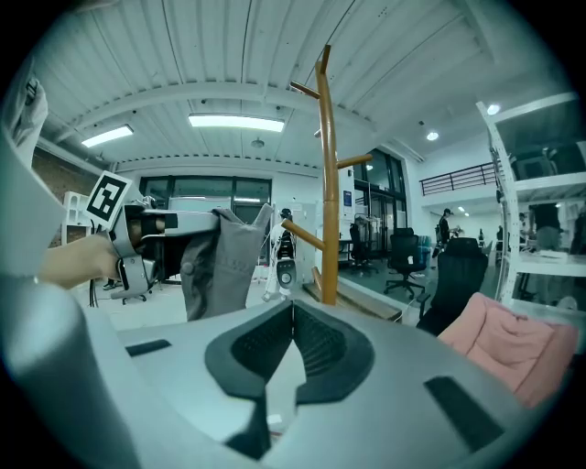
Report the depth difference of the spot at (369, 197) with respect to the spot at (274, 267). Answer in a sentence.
It's 2.03 meters deeper.
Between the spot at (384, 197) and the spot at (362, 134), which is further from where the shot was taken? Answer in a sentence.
The spot at (384, 197) lies farther out.
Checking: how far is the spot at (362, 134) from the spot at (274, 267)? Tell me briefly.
Just about 2.64 meters.
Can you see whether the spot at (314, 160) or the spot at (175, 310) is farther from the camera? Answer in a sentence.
That's the spot at (314, 160).
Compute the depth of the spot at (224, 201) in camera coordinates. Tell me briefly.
Somewhere near 3.08 meters.
